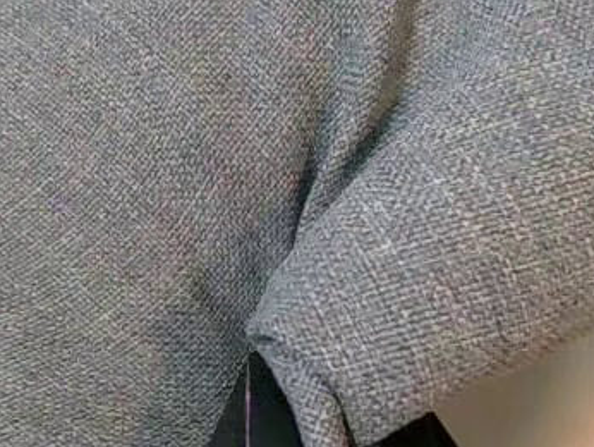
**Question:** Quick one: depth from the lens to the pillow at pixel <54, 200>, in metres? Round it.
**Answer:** 0.11 metres.

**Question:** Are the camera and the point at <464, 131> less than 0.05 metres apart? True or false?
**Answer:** False.

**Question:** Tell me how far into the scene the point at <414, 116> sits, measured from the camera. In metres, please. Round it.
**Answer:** 0.10 metres.

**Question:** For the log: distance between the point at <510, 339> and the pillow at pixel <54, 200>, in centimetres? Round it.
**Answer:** 7 centimetres.

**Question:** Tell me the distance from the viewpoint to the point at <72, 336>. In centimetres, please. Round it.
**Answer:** 10 centimetres.

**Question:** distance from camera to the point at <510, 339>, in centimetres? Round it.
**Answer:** 8 centimetres.

